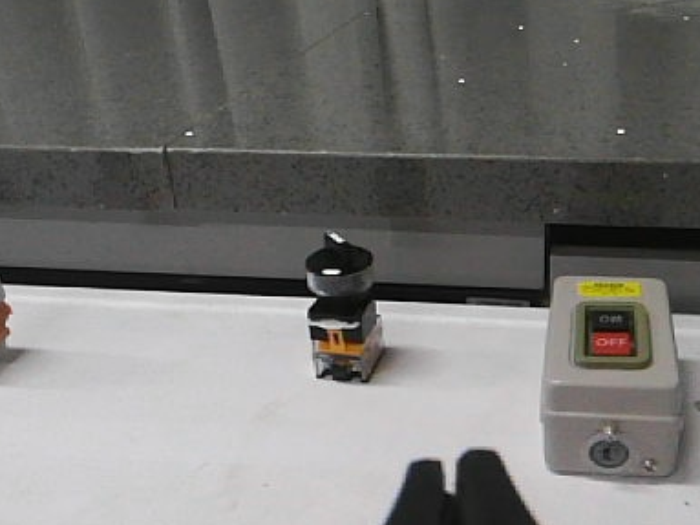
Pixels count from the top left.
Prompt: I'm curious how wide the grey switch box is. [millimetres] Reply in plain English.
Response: I'd put it at 56 millimeters.

